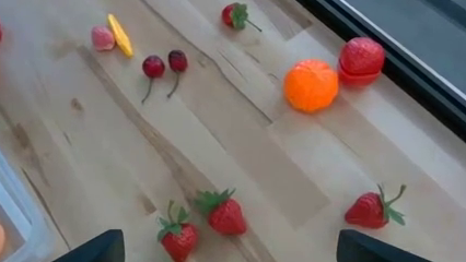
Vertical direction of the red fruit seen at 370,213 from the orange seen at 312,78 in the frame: down
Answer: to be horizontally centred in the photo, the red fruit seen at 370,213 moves left.
